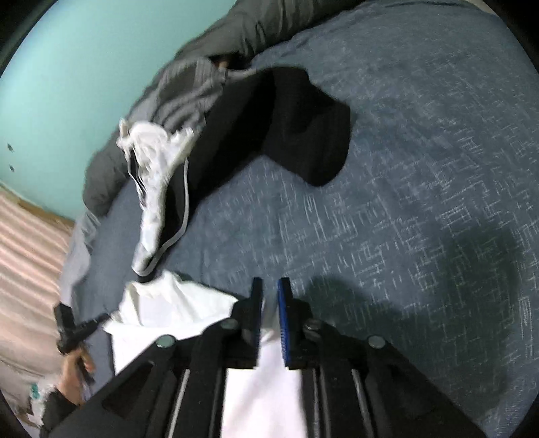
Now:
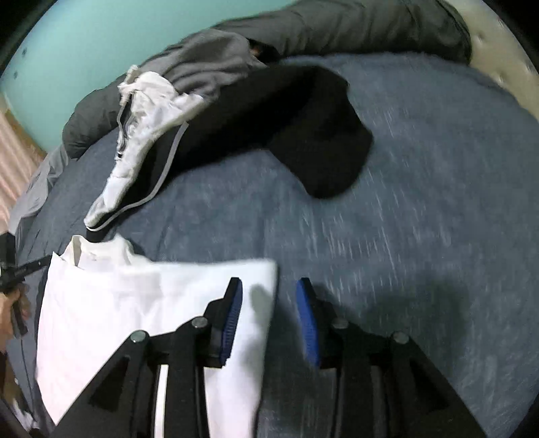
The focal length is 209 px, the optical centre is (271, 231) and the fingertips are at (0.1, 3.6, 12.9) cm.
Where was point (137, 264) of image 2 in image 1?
[187, 291]
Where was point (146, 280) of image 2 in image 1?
[197, 303]
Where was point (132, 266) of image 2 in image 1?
[182, 294]
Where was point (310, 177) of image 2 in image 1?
[303, 168]
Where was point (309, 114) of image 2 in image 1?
[282, 112]
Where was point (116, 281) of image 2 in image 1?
[172, 312]
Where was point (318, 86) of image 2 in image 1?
[278, 85]
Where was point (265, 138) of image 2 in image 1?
[259, 146]
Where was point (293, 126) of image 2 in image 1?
[274, 128]
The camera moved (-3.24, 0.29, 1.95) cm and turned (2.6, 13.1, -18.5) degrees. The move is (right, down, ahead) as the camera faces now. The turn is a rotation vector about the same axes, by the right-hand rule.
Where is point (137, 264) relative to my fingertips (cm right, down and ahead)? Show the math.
In image 1: (187, 291)
Lens distortion: too large to triangulate
Estimated depth ≈ 18.1 cm
Right of the camera ≈ -13.8 cm
Down from the camera ≈ 3.4 cm
Offset = (right, down, depth) - fingertips = (-13.8, 3.4, 18.1) - (0.1, 3.6, 12.9) = (-13.9, -0.2, 5.2) cm
Would the fingertips close on that exact spot? no
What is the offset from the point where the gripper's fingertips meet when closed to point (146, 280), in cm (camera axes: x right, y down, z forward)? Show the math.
In image 1: (197, 303)
Lens distortion: too large to triangulate
Estimated depth ≈ 17.1 cm
Right of the camera ≈ -12.1 cm
Down from the camera ≈ 4.7 cm
Offset = (right, down, depth) - fingertips = (-12.1, 4.7, 17.1) - (0.1, 3.6, 12.9) = (-12.2, 1.1, 4.2) cm
Would the fingertips close on that exact spot? no
